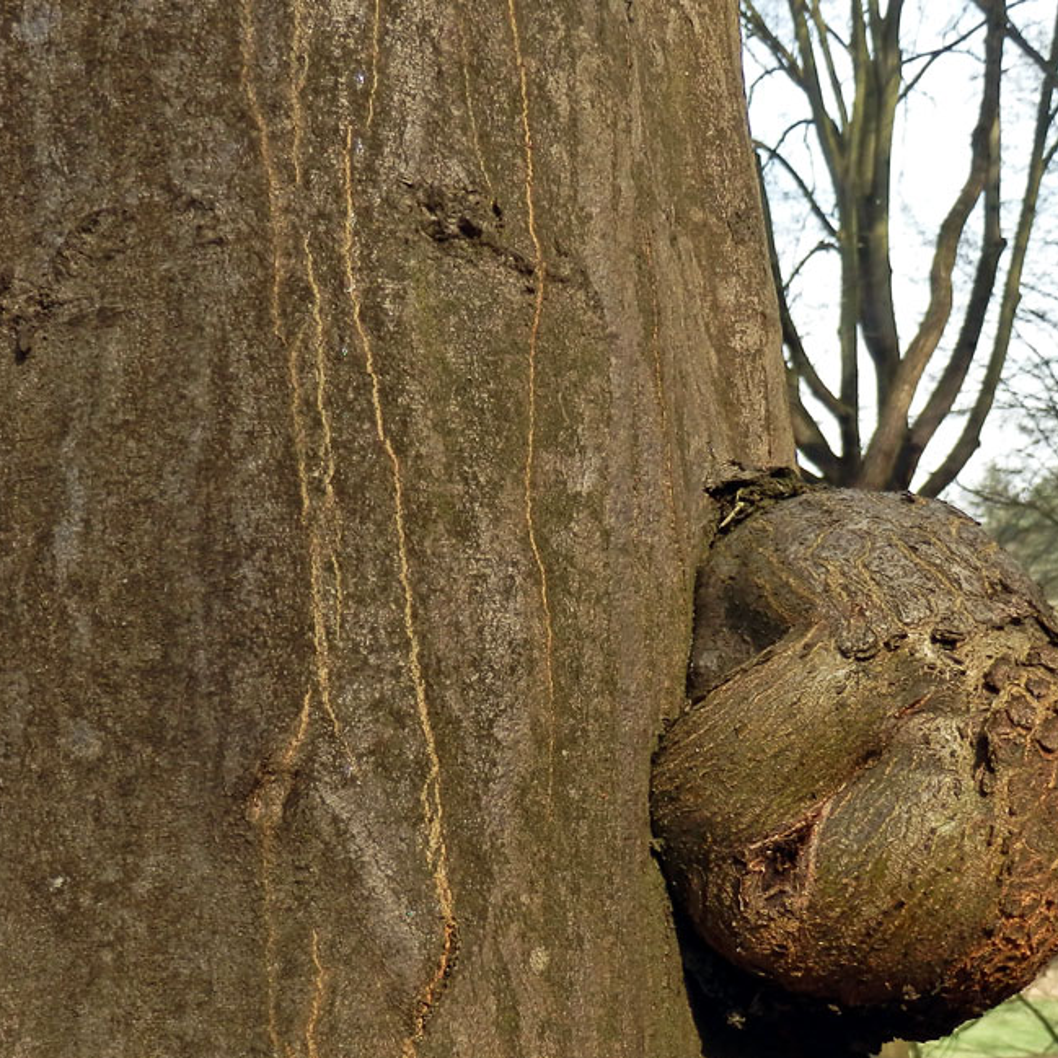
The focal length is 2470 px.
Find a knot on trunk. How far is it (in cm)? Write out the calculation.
Pixel: (877, 762)
Edge pixels: (835, 491), (921, 1035)
Size in pixels = sqrt((921 - 835)^2 + (1035 - 491)^2) = 551 px
Physical size ≈ 21.4 cm
Depth = focal length * physical size / size in pixels = 2470 * 21.4 / 551 = 95.9 cm
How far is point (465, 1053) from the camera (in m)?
0.87
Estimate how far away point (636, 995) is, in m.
0.93
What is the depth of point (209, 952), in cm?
85.6
